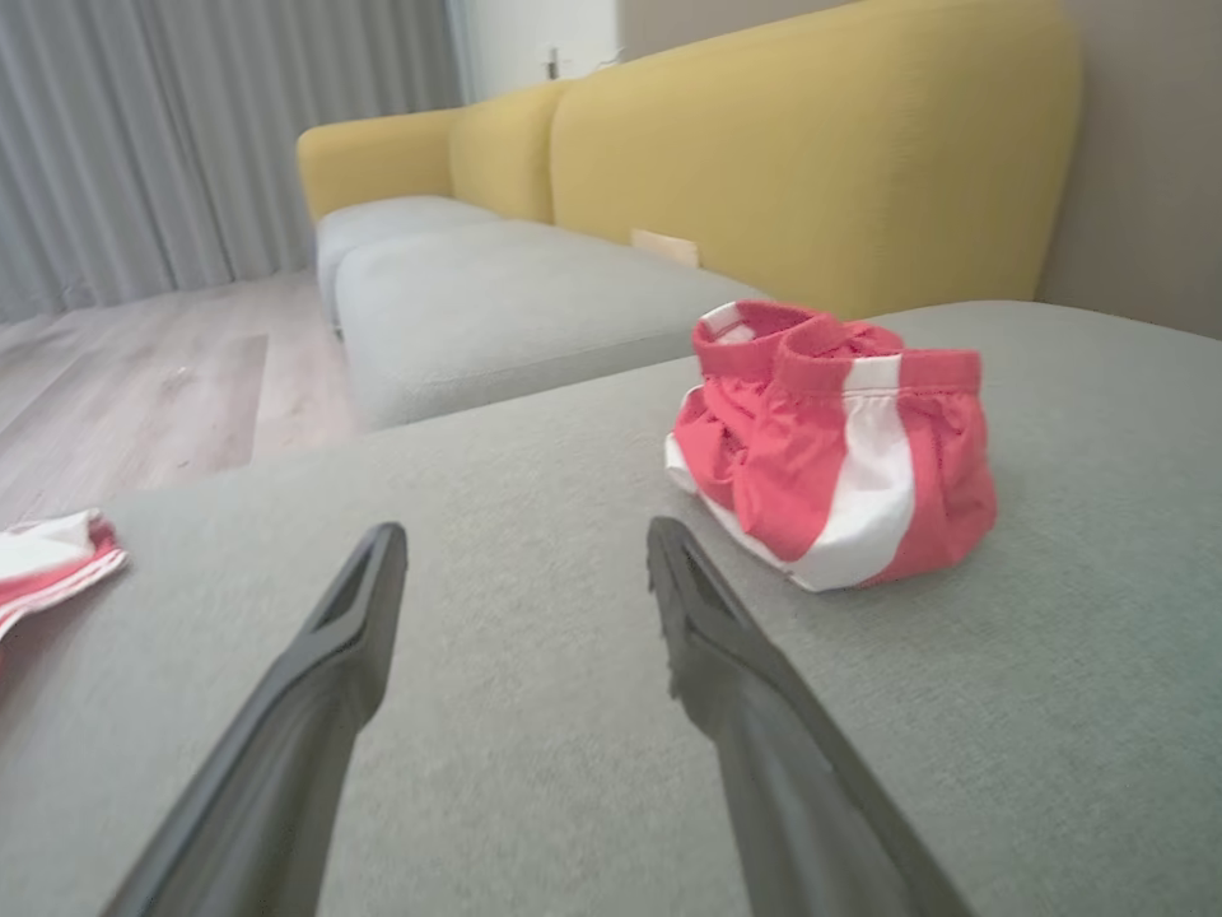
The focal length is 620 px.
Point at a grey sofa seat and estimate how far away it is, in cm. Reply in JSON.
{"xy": [498, 310], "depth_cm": 82.1}
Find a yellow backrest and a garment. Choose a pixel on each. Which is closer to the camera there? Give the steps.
Yellow backrest: at (836, 142), depth ≈ 74.3 cm
Garment: at (825, 447), depth ≈ 26.2 cm
Depths: 26.2 < 74.3
Answer: garment
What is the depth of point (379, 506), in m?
0.376
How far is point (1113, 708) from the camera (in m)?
0.221
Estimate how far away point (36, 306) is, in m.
3.308
